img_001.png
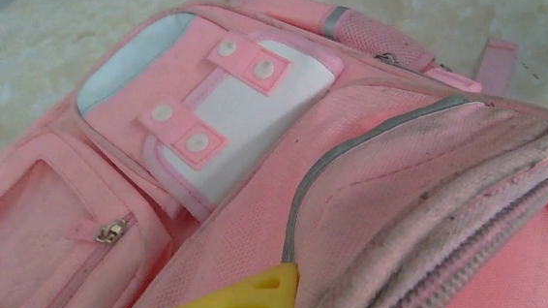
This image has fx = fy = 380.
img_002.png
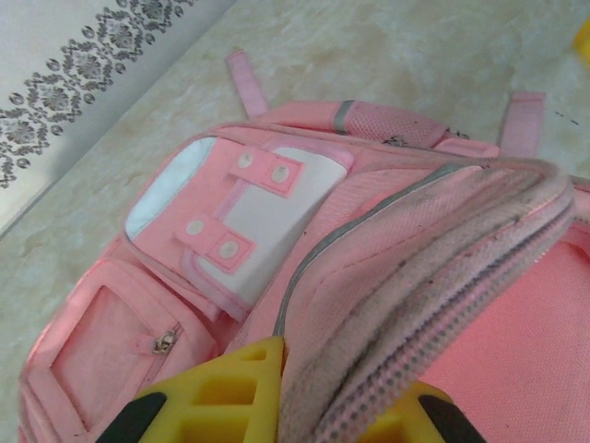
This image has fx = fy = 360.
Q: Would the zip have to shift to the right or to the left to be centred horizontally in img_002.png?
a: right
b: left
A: b: left
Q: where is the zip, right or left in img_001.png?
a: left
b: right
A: a: left
